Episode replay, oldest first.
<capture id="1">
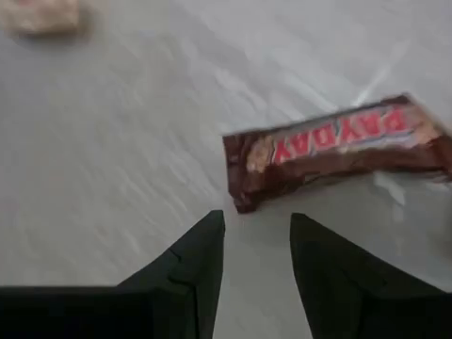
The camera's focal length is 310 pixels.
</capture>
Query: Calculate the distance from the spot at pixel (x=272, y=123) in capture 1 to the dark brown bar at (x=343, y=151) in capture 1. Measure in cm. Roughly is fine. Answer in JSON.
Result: {"value_cm": 5}
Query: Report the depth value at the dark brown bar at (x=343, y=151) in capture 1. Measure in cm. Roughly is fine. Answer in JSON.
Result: {"value_cm": 12}
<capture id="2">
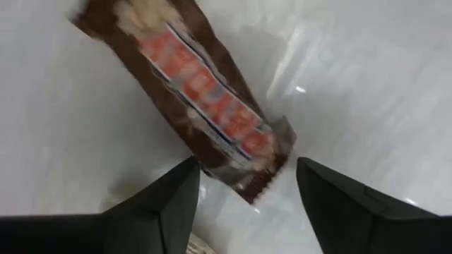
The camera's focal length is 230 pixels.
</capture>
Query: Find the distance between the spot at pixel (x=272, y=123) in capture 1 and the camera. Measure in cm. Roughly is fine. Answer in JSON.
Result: {"value_cm": 16}
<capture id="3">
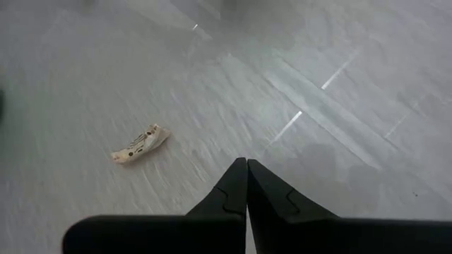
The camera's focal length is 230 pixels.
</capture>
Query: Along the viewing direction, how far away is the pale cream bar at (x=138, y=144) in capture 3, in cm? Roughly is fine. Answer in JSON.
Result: {"value_cm": 26}
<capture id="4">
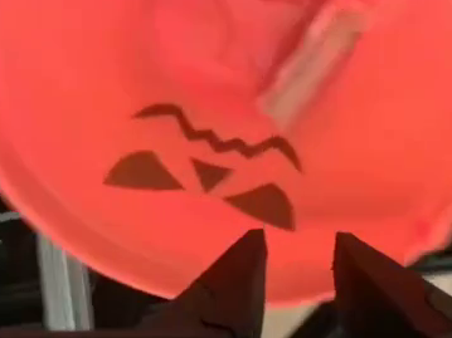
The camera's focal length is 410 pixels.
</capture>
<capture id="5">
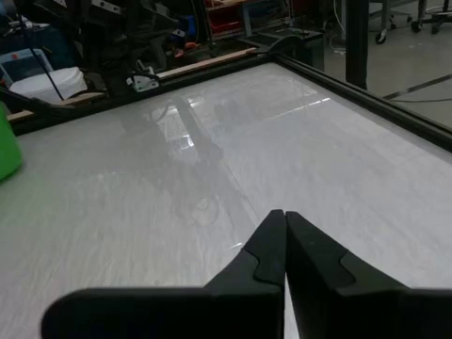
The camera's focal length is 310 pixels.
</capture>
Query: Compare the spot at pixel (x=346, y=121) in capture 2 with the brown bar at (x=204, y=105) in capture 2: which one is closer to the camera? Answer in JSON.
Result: {"value": "brown bar at (x=204, y=105) in capture 2"}
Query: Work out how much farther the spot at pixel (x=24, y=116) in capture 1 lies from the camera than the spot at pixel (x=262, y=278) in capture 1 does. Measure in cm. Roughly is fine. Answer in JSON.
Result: {"value_cm": 6}
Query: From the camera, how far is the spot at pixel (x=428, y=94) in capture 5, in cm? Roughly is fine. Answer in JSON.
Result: {"value_cm": 217}
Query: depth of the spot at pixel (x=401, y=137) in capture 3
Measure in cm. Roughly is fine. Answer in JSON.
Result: {"value_cm": 19}
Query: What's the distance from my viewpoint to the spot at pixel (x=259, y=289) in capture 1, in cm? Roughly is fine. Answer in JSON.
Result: {"value_cm": 16}
